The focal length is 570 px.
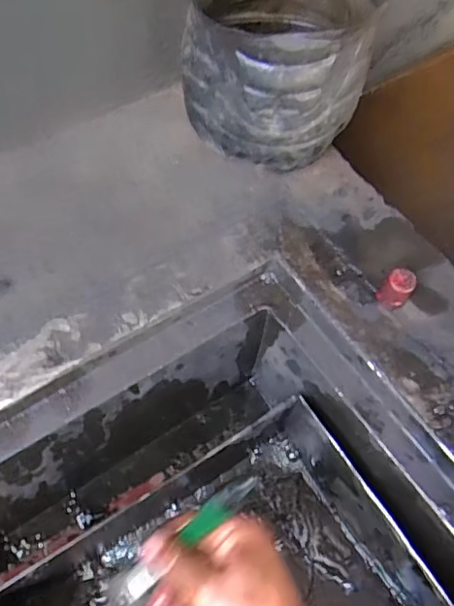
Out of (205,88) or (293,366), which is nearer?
(205,88)

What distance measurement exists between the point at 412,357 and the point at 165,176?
11.32 inches

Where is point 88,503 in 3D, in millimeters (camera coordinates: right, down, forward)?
(-146, 213, 600)

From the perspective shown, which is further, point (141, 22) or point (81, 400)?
point (141, 22)

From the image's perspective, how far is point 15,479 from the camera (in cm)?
49.3

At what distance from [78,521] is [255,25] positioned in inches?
21.67

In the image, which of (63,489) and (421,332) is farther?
(63,489)

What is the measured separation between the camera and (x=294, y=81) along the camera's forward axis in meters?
0.466

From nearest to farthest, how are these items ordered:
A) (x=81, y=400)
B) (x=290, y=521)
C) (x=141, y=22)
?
(x=81, y=400) < (x=141, y=22) < (x=290, y=521)

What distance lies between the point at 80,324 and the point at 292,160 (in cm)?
25.0

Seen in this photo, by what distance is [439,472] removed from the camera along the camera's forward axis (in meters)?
0.462

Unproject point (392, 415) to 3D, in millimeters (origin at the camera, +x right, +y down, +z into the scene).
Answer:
(140, 95, 482)

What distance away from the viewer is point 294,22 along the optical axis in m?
0.582

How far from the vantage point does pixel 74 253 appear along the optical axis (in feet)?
1.666

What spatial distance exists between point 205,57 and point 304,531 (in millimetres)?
473

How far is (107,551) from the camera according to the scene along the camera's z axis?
0.569m

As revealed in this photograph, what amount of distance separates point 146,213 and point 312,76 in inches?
7.59

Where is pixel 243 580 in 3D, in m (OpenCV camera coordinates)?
(0.011, 0.186, 0.382)

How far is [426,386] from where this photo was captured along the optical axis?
0.471 metres

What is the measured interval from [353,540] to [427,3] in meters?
0.696

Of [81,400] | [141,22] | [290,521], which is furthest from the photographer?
[290,521]

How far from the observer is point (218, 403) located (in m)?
0.659

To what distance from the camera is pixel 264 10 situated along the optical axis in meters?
0.576
